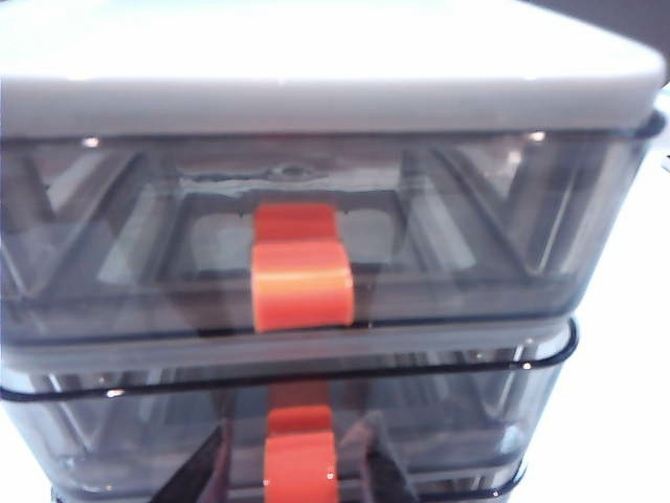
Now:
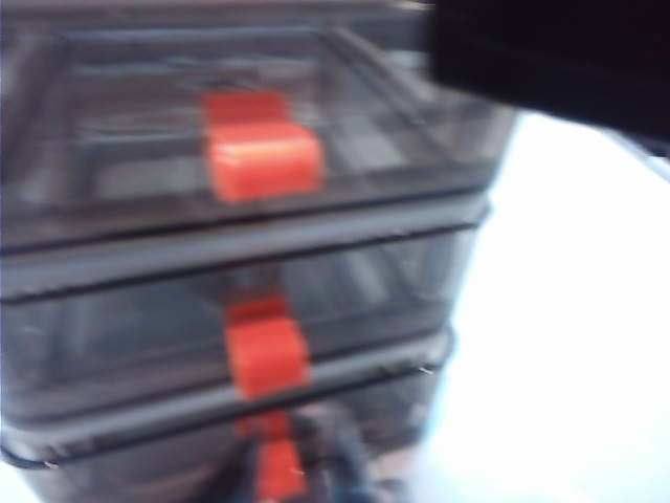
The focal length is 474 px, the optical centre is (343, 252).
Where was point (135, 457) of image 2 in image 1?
out of view
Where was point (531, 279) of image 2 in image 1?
[620, 360]
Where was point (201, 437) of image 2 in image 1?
out of view
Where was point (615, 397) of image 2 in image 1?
out of view
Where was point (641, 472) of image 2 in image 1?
out of view
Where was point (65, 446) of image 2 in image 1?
out of view
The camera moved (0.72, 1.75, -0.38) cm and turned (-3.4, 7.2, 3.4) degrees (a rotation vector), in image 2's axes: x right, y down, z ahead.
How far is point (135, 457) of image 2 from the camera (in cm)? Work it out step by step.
Match in image 1: out of view, so can't triangulate
Depth ≈ 14.1 cm
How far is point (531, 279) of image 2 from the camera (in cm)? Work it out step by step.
Match in image 1: (620, 360)
Lens distortion: small
Without the rotation = (620, 360) rotated by (3.4, -7.2, -3.4) degrees = (547, 311)
Disparity in y = 311 - 279 = 32 px
Pixels from centre = 311 - 252 = 59 px
Depth = (focal length × move down - pixels from centre × move ahead) / disparity = (474 × 1.75 - 59 × (-0.38)) / 32 = (829.5 - (-22.42)) / 32 = 851.92 / 32 = 26.6 cm
